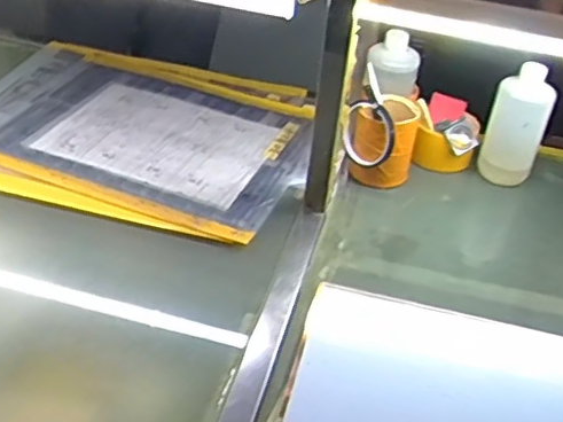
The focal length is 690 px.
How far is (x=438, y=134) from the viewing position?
39.60 inches

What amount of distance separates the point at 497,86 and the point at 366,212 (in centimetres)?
28.5

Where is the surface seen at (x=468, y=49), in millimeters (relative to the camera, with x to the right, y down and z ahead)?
(253, -218, 927)

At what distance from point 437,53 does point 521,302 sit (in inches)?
14.23

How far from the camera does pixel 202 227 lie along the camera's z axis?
85.0cm

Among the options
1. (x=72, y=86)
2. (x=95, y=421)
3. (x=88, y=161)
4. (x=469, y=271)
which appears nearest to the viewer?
(x=95, y=421)

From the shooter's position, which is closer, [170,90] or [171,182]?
[171,182]

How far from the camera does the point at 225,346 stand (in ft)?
3.54

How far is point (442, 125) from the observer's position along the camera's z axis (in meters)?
1.03

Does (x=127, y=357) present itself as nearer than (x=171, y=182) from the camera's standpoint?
Yes

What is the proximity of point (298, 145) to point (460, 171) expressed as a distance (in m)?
0.24

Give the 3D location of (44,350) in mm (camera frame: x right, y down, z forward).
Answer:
(-252, 148, 735)

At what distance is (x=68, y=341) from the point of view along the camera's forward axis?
751 millimetres

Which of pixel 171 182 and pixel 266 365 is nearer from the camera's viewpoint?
pixel 266 365

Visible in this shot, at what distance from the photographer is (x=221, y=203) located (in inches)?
35.64

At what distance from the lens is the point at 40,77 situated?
44.49 inches

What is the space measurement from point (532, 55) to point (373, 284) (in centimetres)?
37.6

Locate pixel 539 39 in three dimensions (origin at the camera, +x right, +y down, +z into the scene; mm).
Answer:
(323, -215, 858)

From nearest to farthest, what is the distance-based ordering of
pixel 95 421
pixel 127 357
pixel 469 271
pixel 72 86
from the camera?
1. pixel 95 421
2. pixel 127 357
3. pixel 469 271
4. pixel 72 86

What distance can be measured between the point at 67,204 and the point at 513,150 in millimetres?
633

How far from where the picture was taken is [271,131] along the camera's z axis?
106.3 cm

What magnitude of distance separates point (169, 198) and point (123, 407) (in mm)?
312

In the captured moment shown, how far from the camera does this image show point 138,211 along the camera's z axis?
2.818 ft
